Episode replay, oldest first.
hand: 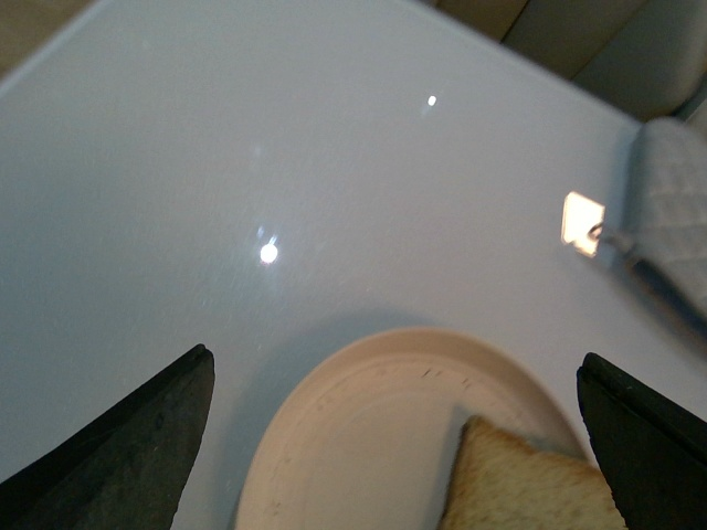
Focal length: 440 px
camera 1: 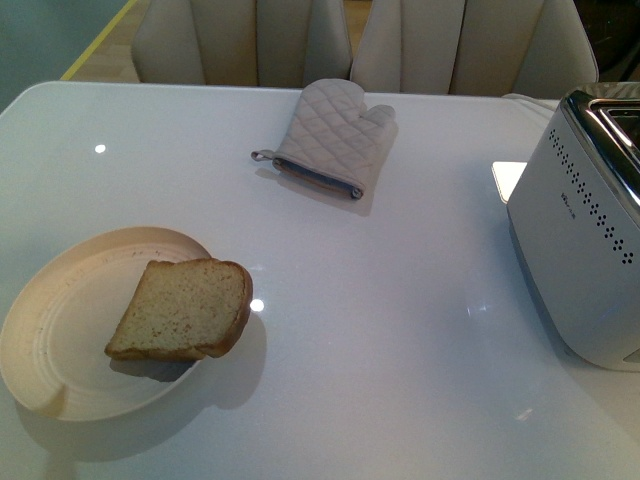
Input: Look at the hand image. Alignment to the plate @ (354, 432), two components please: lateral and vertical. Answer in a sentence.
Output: The alignment correction needed for the plate @ (354, 432) in the tool frame is 8 mm to the left and 145 mm down.
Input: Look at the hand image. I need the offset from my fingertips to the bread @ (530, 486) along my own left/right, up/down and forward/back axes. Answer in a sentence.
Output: Measured from the fingertips in the gripper frame, the bread @ (530, 486) lies 93 mm to the right, 162 mm down and 77 mm forward.
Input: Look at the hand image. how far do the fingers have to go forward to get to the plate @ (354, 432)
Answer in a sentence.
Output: The remaining forward travel before the fingers are even with the plate @ (354, 432) is 102 mm.
